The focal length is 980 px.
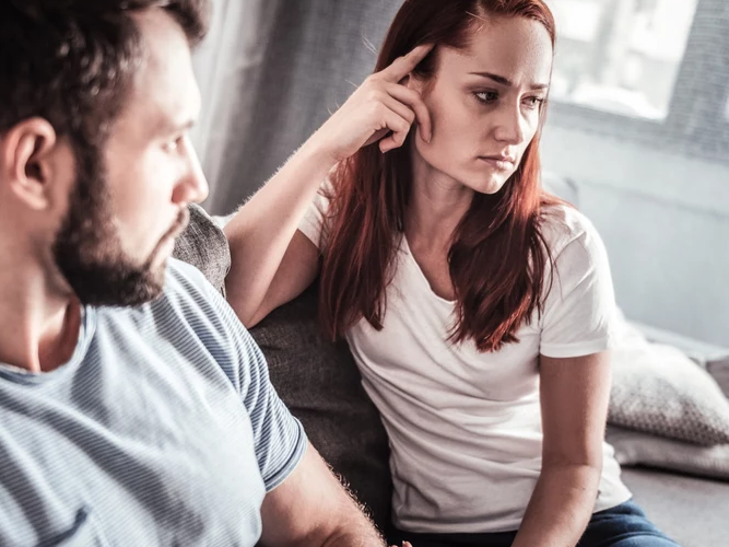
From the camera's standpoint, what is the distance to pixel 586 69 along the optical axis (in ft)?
11.2

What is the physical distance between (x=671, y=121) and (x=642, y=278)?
52cm

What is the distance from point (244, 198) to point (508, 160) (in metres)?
1.22

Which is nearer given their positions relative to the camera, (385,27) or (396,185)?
(396,185)

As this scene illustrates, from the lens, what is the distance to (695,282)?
3.23 m

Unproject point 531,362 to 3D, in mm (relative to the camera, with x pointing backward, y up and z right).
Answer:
(-1493, -136, 254)

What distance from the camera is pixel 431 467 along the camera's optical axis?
1.50m

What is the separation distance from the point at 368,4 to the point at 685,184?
1362mm

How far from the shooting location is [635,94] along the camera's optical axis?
11.0 feet

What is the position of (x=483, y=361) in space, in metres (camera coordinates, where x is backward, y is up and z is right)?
(-1.48, -0.13, 0.18)

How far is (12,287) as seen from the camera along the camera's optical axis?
0.85 metres

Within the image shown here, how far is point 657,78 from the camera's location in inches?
130

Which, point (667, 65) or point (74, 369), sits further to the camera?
point (667, 65)

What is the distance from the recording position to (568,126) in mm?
3393

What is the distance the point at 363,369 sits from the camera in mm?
1569

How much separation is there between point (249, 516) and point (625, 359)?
1.52 meters

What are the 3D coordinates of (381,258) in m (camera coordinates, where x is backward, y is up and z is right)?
(-1.52, 0.02, 0.03)

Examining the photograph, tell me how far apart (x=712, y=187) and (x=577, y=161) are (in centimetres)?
45

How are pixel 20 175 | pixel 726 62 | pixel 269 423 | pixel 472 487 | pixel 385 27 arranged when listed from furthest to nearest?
pixel 726 62, pixel 385 27, pixel 472 487, pixel 269 423, pixel 20 175

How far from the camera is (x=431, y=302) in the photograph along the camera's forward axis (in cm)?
151

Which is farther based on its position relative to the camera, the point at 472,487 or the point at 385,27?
the point at 385,27

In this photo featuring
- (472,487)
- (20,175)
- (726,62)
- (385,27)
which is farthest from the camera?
(726,62)

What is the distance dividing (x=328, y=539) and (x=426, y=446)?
0.39 m
